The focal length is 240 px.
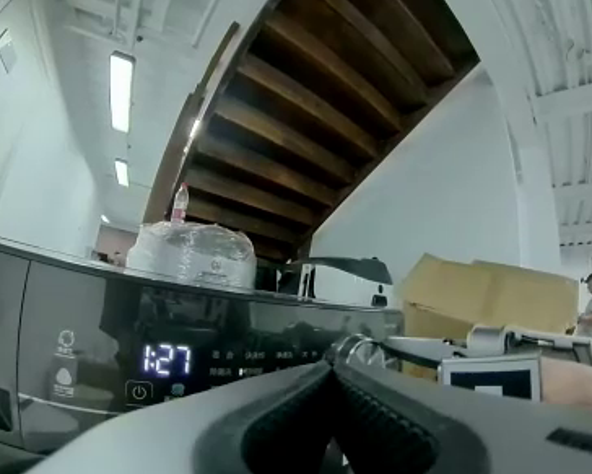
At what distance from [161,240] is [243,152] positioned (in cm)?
91.8

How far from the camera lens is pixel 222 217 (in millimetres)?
1958

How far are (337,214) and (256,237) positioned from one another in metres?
0.771

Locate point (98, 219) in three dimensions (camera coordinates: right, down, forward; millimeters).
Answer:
(-3817, -362, 4149)

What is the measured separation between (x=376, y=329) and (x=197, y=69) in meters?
2.166

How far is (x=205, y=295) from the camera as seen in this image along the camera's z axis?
0.554 feet

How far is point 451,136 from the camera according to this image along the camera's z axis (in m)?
1.406

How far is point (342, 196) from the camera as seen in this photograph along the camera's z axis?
6.502ft

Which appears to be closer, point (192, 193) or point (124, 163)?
point (192, 193)

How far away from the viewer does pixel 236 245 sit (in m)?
1.096

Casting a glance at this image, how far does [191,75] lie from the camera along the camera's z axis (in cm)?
192.2

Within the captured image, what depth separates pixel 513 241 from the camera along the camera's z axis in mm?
999

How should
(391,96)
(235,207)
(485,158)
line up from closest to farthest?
(485,158) < (391,96) < (235,207)

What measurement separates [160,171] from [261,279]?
1.102 meters

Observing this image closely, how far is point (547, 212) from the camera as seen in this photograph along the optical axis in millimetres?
1374

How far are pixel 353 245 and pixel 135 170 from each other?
3967mm

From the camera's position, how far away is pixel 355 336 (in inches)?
9.21

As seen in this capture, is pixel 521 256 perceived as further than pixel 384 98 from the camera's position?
No

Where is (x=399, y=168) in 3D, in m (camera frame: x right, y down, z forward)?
(0.759, -0.518, 1.690)

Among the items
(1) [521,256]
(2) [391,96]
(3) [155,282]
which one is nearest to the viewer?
(3) [155,282]

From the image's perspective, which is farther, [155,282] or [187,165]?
[187,165]

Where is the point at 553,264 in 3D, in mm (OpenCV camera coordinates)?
(1947, 200, 1271)

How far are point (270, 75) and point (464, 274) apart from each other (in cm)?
137.3
